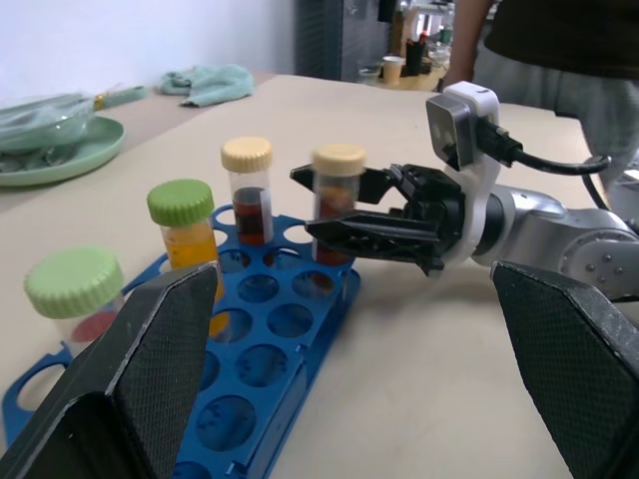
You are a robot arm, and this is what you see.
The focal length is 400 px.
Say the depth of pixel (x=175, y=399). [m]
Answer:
0.073
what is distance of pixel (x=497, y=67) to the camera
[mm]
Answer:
884
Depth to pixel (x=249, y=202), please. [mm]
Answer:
274
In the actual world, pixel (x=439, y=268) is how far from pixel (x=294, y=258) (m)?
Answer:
0.102
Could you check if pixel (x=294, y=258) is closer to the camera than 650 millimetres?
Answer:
yep
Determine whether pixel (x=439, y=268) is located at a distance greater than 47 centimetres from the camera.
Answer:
nope
